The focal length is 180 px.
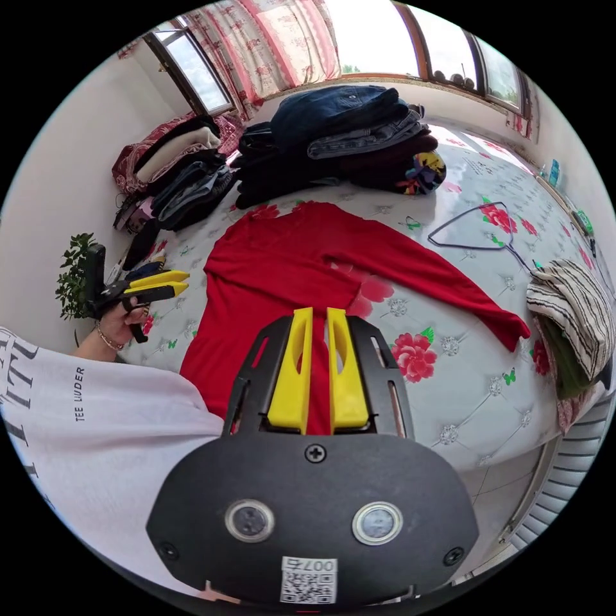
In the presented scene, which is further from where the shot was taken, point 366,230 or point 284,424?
point 366,230

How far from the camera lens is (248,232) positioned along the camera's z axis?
1.525 feet

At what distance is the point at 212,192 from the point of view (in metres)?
0.535

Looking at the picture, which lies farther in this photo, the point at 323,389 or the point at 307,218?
the point at 307,218

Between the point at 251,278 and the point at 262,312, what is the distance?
0.308 feet

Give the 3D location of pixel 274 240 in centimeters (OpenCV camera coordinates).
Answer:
(-8.7, -18.0, 42.0)

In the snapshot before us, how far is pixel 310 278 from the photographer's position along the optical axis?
341 mm

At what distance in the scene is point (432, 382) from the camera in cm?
21.9

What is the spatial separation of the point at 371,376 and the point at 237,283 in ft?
1.245

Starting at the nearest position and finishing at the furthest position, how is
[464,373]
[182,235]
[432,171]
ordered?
[464,373] < [432,171] < [182,235]

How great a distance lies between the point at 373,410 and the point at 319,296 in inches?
10.69

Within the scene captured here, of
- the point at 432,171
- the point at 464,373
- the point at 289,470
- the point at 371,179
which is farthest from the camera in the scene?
the point at 371,179

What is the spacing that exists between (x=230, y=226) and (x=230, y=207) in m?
0.139

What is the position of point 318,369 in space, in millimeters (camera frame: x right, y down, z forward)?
(14, 89, 272)

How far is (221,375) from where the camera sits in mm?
312

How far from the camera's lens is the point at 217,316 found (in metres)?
0.370

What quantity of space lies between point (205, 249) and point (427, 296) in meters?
0.620

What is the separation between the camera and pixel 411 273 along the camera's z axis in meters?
0.291

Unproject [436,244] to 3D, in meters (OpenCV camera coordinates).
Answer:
(0.264, -0.142, 0.305)

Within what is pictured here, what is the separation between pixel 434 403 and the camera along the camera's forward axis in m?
0.206

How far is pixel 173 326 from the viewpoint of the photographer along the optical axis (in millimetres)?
414

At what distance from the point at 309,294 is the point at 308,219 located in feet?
0.720

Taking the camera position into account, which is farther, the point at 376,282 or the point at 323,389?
the point at 376,282
